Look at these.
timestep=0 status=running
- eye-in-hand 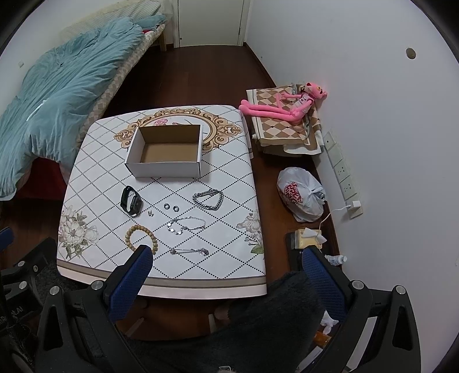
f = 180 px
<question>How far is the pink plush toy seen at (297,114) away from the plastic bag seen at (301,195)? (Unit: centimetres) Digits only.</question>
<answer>38.6</answer>
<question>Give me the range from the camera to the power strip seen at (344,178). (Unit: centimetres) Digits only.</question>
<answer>71.0</answer>
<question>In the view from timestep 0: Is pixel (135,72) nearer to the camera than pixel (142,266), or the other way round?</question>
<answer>pixel (142,266)</answer>
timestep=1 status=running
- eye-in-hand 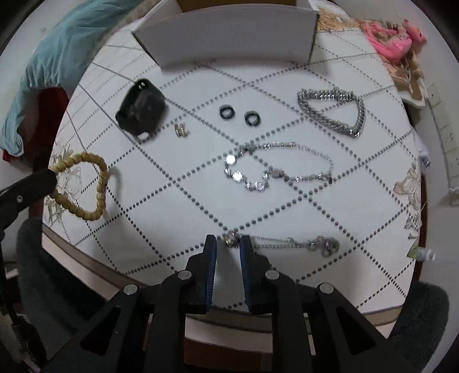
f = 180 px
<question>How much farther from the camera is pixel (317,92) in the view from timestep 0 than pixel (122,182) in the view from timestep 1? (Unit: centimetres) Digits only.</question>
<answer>58.2</answer>
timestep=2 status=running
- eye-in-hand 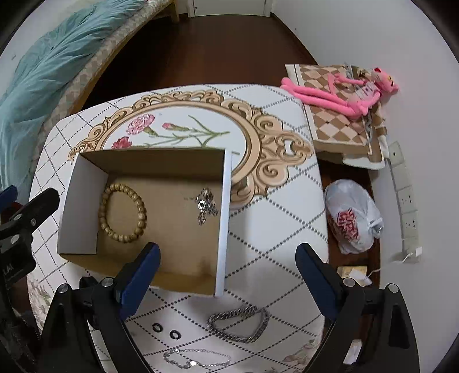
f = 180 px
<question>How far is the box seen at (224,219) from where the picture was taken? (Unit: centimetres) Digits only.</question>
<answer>13.0</answer>
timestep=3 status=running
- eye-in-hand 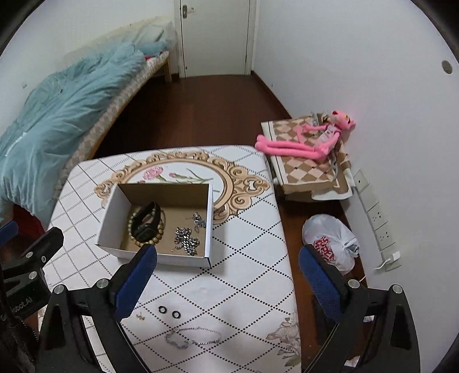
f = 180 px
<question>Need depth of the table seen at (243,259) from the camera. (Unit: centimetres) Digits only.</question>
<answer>27.8</answer>
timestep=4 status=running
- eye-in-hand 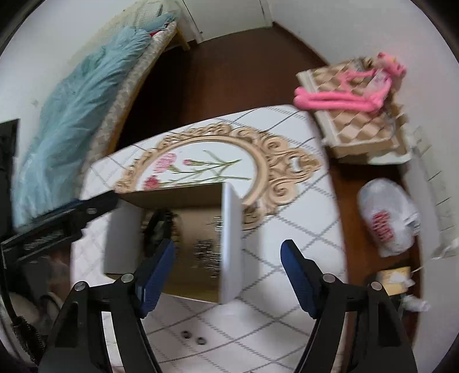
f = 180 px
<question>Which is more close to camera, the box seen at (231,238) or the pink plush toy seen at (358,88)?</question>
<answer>box</answer>
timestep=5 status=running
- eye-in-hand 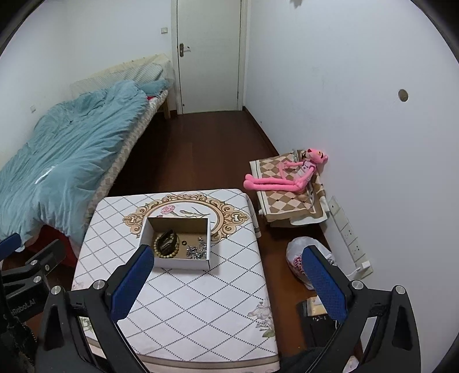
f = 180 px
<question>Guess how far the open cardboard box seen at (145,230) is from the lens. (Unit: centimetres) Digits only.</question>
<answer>43.0</answer>
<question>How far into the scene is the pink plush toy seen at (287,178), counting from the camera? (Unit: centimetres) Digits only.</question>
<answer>102.9</answer>
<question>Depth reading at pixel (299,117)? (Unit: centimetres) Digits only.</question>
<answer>105.7</answer>
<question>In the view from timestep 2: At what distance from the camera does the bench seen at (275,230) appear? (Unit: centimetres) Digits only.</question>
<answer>19.7</answer>
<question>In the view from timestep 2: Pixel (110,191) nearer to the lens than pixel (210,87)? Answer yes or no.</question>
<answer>Yes</answer>
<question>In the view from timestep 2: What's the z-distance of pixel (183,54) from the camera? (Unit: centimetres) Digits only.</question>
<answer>100.0</answer>
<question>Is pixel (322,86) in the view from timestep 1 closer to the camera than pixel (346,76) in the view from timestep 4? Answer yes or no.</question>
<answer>Yes</answer>
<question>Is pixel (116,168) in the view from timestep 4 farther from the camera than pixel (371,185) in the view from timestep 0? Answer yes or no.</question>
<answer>No</answer>
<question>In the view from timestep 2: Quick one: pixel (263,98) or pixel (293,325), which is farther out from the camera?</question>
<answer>pixel (263,98)</answer>
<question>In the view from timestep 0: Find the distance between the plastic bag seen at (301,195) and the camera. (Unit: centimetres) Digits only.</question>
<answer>74.5</answer>
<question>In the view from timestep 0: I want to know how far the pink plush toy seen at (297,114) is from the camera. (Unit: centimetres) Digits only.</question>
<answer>76.4</answer>
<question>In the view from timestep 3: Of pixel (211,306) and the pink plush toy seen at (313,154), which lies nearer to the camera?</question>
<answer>pixel (211,306)</answer>
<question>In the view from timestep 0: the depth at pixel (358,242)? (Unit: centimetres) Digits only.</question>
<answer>61.3</answer>
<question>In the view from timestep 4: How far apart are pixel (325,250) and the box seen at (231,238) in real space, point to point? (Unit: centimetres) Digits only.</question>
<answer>12.0</answer>
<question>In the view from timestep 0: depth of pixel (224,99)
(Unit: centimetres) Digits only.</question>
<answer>129.0</answer>
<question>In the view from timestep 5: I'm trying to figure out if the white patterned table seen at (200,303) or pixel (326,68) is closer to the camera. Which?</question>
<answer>white patterned table seen at (200,303)</answer>
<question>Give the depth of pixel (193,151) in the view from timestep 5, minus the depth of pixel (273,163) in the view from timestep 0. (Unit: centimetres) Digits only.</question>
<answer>62.8</answer>
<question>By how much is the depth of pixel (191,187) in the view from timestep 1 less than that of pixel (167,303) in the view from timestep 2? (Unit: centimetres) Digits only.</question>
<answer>2.4</answer>
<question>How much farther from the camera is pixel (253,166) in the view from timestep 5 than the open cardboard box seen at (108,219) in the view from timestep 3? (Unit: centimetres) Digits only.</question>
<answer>88.3</answer>
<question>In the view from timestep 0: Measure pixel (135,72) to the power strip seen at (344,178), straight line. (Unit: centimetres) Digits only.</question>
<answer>210.8</answer>
